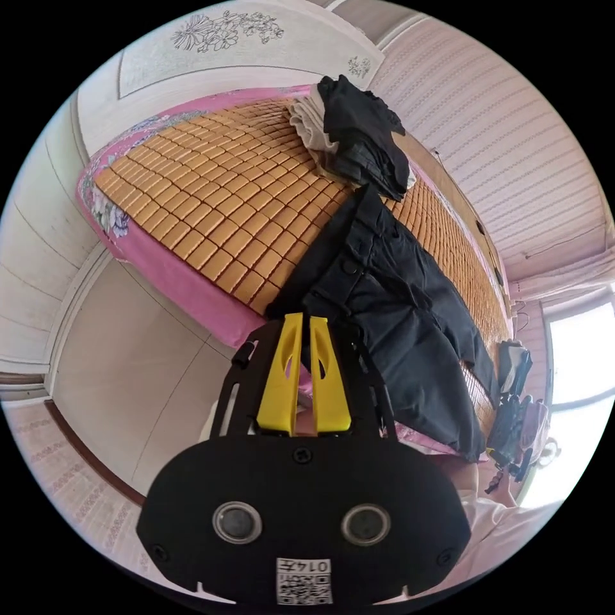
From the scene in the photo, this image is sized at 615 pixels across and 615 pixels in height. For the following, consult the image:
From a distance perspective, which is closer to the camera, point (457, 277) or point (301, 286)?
point (301, 286)

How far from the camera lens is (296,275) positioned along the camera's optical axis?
9.35 inches

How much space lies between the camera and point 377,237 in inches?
11.87

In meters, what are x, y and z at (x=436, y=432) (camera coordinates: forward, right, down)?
(0.291, 0.287, 0.268)

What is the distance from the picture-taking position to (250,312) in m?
0.215

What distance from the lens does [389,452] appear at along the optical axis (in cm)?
4.5

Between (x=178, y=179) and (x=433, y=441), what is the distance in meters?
0.808

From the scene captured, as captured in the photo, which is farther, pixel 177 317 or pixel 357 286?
pixel 177 317

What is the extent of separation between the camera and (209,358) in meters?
0.646

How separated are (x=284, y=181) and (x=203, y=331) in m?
0.629

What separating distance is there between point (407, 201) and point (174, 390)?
1079 millimetres

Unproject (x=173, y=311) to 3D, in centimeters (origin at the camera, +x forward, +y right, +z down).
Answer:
(61.9, -56.0, -1.0)

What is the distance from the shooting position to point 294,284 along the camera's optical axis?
233 mm

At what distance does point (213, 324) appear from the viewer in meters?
0.216

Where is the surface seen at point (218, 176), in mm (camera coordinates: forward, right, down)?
(228, -152, -230)

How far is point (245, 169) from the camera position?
24.6cm

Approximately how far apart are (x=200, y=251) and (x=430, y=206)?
2.586 feet

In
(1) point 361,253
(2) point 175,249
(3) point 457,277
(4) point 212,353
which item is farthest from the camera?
(4) point 212,353

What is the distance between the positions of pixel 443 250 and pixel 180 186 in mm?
716

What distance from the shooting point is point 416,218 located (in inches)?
17.37

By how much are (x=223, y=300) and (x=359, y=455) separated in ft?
0.695

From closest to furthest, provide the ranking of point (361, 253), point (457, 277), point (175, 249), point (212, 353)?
point (175, 249)
point (361, 253)
point (457, 277)
point (212, 353)
